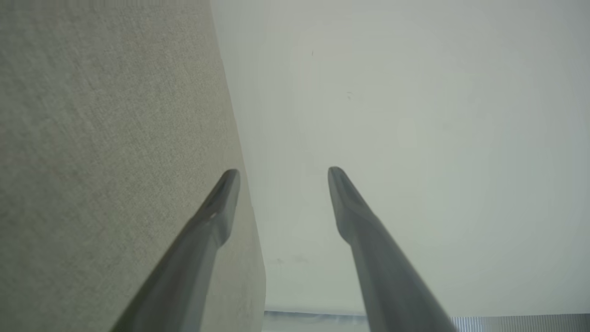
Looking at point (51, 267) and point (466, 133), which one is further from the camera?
point (466, 133)

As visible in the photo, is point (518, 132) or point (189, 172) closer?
point (189, 172)

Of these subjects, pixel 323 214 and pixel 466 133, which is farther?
pixel 323 214

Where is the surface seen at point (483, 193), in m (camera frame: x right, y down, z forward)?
(0.628, 0.114, 0.718)

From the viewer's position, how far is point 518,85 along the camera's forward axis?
1.761 ft

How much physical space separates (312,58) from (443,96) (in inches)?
13.80

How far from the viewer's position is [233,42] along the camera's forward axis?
52.1 centimetres

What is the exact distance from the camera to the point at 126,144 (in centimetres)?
16.0

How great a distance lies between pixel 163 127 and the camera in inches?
7.87

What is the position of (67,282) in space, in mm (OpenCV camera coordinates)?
(-129, 71, 120)

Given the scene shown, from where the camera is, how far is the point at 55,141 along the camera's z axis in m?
0.114

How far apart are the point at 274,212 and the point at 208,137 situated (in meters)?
0.574

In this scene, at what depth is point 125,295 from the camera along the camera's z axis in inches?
6.27

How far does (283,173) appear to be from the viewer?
0.719m

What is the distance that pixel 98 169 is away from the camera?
0.454 feet

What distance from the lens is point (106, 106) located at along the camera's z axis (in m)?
0.143

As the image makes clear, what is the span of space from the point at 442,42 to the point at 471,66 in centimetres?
9.9

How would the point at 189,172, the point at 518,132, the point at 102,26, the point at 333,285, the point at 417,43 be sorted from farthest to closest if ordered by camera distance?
the point at 333,285 → the point at 518,132 → the point at 417,43 → the point at 189,172 → the point at 102,26

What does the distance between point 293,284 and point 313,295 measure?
139 mm

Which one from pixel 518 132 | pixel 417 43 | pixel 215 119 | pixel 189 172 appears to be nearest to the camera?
pixel 189 172

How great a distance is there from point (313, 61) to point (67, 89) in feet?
1.624

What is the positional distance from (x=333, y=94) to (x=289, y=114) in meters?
0.126

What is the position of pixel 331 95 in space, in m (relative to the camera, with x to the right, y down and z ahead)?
(0.097, -0.164, 0.581)
